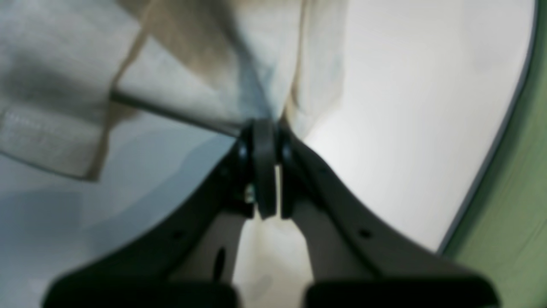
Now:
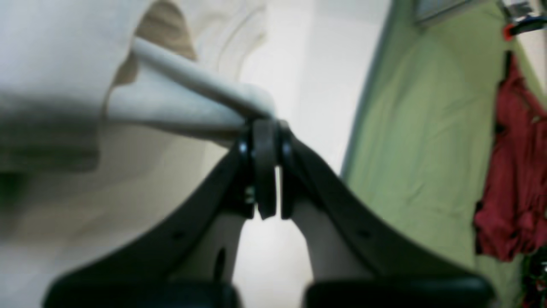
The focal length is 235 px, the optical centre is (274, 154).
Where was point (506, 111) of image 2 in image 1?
out of view
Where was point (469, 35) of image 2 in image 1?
out of view
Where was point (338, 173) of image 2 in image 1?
[511, 97]
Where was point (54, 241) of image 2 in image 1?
[85, 146]
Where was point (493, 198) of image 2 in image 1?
out of view
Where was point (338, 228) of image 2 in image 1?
on the gripper
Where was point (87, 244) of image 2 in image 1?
[136, 159]
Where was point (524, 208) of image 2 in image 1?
out of view
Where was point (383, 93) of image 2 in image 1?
out of view
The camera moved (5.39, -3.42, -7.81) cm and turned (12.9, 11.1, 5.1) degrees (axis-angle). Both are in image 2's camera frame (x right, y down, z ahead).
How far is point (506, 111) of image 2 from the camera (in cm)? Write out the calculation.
Match in image 1: out of view, so can't triangulate
Depth by eye ≈ 50.5 cm
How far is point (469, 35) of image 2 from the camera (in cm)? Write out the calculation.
Match in image 1: out of view, so can't triangulate
Depth by eye ≈ 42.1 cm
